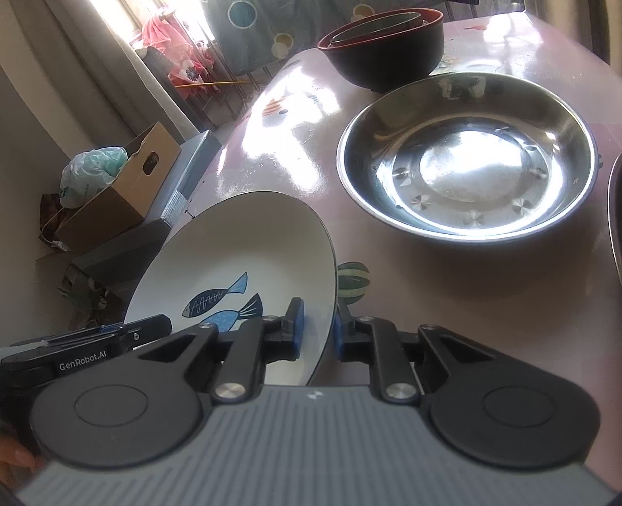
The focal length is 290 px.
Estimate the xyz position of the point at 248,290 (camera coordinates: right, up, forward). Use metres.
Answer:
(-0.044, -0.036, 0.187)

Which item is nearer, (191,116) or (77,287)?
(77,287)

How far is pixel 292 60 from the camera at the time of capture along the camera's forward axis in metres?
0.59

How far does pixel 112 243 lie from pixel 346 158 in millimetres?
706

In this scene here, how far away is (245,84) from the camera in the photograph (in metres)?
2.03

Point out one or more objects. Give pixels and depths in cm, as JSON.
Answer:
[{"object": "steel plate", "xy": [466, 155], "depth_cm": 20.1}]

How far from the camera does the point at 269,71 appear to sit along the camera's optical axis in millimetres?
1913

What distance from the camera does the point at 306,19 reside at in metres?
1.47

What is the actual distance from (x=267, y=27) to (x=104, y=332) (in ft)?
6.70

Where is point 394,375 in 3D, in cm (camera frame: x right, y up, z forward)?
(1.8, -3.3, 6.1)

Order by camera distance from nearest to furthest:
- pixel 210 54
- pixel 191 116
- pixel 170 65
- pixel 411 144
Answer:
pixel 411 144
pixel 170 65
pixel 191 116
pixel 210 54

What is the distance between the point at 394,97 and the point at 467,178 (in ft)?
0.34

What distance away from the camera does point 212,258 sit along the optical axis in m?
0.21

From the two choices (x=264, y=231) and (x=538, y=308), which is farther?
(x=264, y=231)

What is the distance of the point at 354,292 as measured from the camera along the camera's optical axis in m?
0.18

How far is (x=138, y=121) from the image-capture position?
1.00 m

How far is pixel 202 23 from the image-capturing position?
162.5cm
